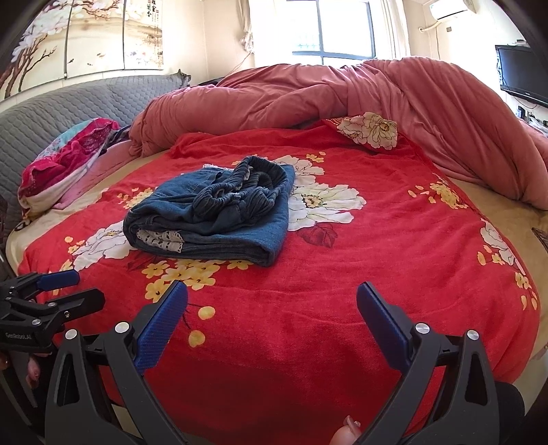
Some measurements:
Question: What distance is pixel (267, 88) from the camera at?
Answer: 62.0 cm.

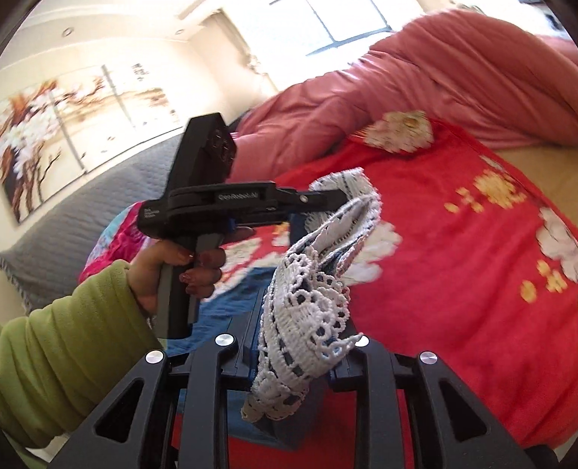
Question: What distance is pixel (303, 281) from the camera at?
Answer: 8.4 cm.

